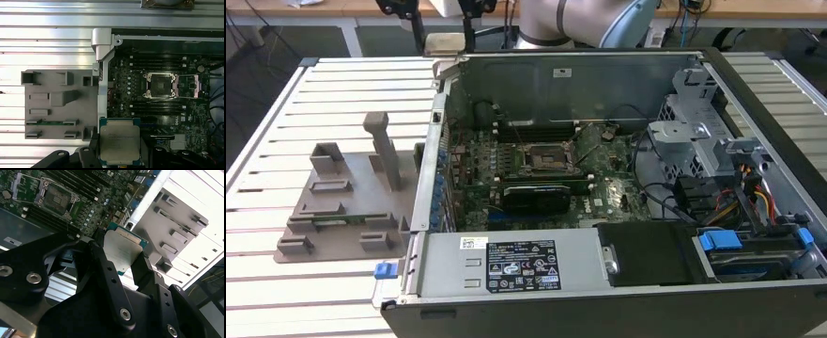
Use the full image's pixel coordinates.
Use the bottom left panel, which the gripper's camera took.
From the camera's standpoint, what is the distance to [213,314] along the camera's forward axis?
1.62 metres

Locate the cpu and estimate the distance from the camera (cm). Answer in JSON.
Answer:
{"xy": [120, 252], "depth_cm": 14.8}

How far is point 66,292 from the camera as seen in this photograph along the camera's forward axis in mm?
531

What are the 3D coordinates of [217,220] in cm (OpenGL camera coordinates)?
(31.4, 9.5, -40.7)

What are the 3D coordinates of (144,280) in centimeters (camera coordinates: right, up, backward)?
(3.0, -2.5, -12.8)

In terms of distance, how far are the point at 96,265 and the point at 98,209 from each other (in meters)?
0.31

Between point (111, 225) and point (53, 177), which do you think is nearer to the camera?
point (111, 225)

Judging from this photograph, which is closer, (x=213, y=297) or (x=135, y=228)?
(x=135, y=228)

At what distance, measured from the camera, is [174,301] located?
4.27 inches

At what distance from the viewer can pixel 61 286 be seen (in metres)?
0.52

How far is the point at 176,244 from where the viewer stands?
0.43 metres

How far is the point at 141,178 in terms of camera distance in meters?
0.27

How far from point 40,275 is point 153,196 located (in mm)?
202

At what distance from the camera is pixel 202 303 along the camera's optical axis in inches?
68.76

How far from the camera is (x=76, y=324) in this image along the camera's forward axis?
5.8cm

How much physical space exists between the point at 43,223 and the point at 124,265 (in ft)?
1.06

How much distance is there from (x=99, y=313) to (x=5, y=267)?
4.8 centimetres

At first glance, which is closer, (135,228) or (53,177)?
(53,177)
